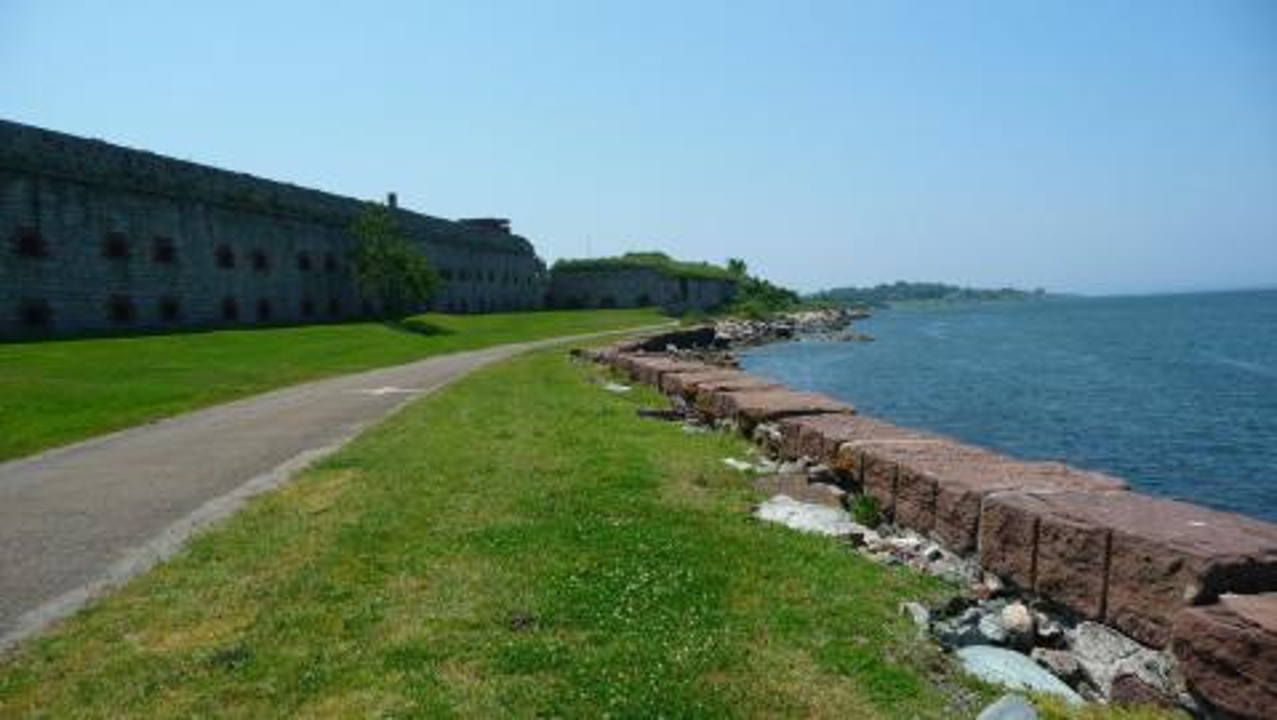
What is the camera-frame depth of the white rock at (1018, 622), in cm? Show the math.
Edges: (1018, 601), (1018, 647)
Physical size across the view ≈ 28.9 cm
Apparent size = 647 - 601 = 46 px
Focal length ≈ 910 px
Depth = focal length * physical size / apparent size = 910 * 28.9 / 46 = 571.7 cm
